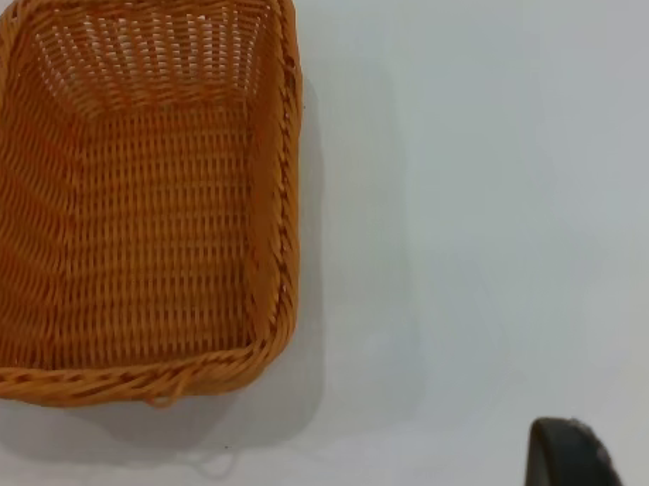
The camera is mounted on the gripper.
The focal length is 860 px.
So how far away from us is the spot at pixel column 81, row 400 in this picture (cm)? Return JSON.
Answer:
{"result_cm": 41.6}
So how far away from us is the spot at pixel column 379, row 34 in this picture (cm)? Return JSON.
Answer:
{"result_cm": 66.5}
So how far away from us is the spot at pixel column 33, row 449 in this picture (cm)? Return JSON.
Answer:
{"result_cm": 49.8}
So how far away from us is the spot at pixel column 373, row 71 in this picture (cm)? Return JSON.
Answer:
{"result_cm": 64.4}
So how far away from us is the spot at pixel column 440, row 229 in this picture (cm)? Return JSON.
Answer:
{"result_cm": 56.2}
